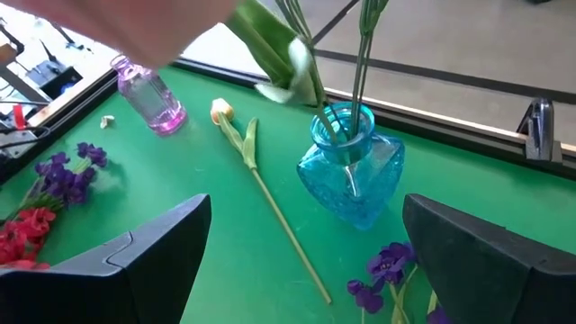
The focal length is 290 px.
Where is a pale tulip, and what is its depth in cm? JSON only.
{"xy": [223, 109], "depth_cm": 43.1}
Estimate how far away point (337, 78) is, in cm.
177.5
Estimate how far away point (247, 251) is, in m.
0.312
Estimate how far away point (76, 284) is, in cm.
4.5
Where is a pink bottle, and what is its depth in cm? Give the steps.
Position in the image: (148, 94)
Opposite edges: (132, 105), (162, 80)
Span in pixels = √((162 - 132)² + (105 - 80)²) = 39 px
True span ≈ 6.0 cm
Depth = focal length · true span / span in pixels = 290 · 6.0 / 39 = 44.6 cm
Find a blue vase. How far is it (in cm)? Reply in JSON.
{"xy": [355, 175], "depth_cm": 21.4}
